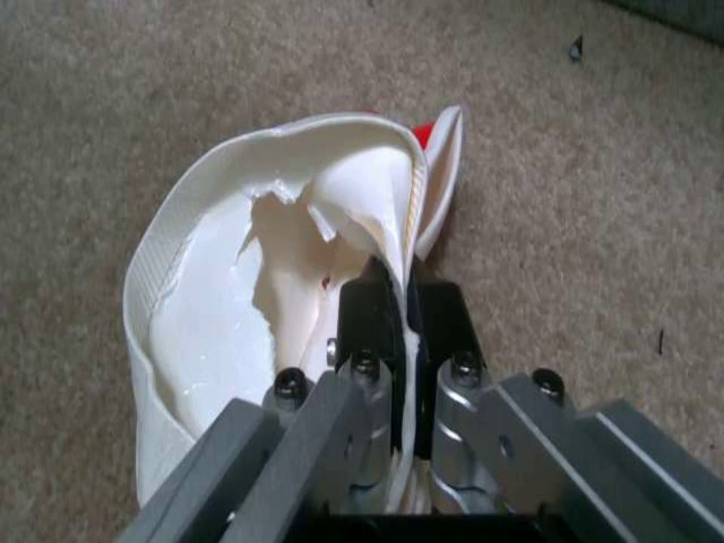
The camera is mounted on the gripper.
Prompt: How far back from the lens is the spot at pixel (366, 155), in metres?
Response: 0.142 m.

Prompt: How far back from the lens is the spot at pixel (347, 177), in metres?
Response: 0.139 m.

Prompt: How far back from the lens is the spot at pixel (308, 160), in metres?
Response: 0.143 m.

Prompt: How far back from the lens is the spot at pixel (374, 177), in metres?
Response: 0.138 m.

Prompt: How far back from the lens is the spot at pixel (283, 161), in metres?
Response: 0.145 m.

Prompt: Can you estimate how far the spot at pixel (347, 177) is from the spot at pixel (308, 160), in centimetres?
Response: 1.7 cm.

